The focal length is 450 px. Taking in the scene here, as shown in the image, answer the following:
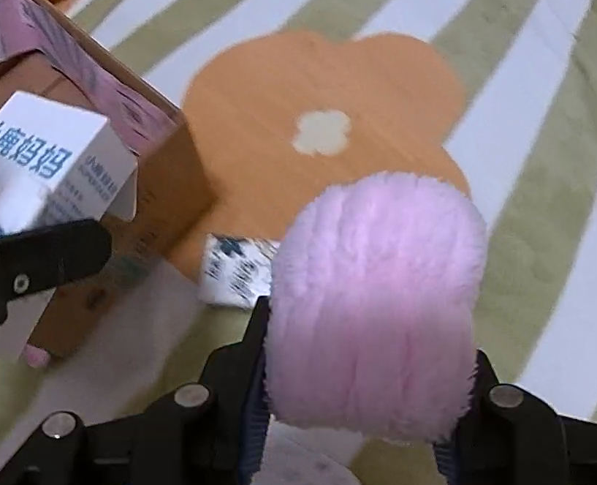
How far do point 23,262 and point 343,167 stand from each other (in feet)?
0.875

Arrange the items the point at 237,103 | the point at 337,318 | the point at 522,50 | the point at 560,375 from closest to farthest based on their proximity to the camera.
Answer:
1. the point at 337,318
2. the point at 560,375
3. the point at 237,103
4. the point at 522,50

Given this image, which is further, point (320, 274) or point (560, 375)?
point (560, 375)

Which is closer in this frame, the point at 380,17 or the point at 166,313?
the point at 166,313

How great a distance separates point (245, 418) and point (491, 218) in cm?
29.3

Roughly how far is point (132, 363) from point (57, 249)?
190 millimetres

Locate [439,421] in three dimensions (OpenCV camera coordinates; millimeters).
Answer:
(24, 32, 72)

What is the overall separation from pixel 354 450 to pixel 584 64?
0.459 metres

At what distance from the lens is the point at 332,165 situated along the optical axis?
0.344 meters

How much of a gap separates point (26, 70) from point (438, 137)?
1.395 feet

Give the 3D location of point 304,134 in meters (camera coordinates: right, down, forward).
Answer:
(0.004, -0.087, 0.356)

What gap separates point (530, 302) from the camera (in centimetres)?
29.3

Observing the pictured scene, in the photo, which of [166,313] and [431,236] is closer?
[431,236]

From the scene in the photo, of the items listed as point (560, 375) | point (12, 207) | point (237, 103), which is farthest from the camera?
point (237, 103)

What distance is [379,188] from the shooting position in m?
0.087

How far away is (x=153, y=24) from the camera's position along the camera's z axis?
1.419 ft

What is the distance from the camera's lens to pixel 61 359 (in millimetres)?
286

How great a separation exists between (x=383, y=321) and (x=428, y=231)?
19 millimetres

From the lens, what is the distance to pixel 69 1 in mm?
475

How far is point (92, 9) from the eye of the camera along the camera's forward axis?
45.4 cm

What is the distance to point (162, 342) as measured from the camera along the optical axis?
0.974 feet

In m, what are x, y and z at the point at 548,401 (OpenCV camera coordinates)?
(0.170, 0.116, 0.266)

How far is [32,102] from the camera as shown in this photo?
14.4 centimetres
